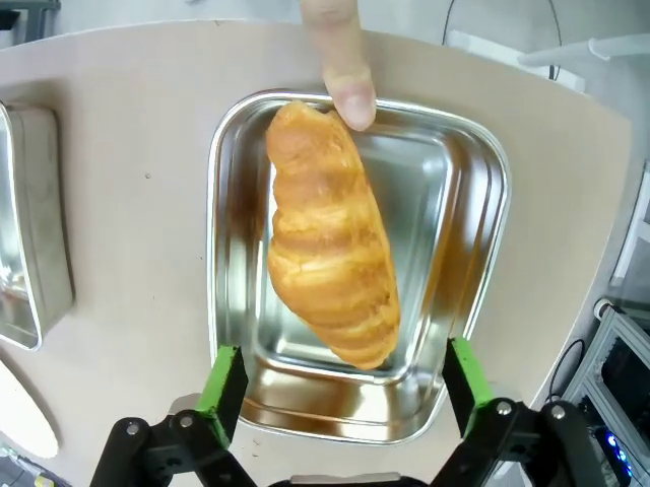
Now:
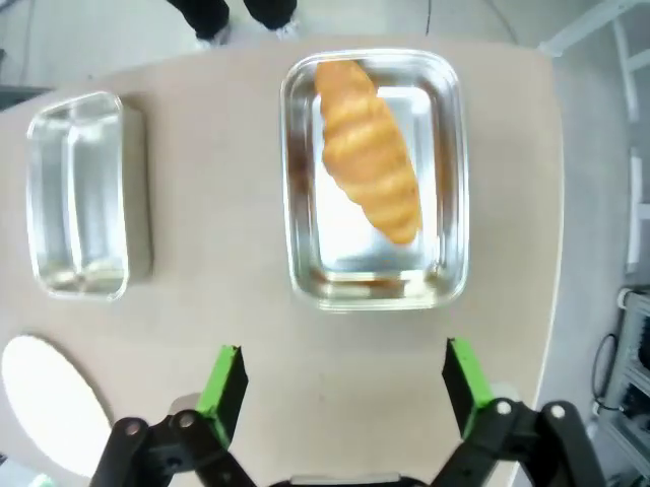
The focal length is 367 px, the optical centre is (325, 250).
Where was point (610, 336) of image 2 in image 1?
[580, 341]
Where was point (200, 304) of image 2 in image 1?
[126, 348]
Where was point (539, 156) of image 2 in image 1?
[576, 263]
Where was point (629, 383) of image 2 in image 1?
[585, 394]
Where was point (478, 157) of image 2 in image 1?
[499, 254]
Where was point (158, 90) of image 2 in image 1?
[73, 79]
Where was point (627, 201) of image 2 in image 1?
[630, 214]
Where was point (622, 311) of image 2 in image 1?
[596, 322]
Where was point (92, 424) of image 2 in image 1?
[34, 416]
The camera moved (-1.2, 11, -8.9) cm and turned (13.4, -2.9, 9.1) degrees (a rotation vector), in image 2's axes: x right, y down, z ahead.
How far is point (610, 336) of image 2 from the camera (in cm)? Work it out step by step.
Same point in image 1: (580, 341)
Lens distortion: too large to triangulate
Depth by eye ≈ 113.5 cm
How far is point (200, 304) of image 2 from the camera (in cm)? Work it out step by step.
Same point in image 1: (126, 348)
Lens distortion: too large to triangulate
Depth by eye ≈ 32.7 cm
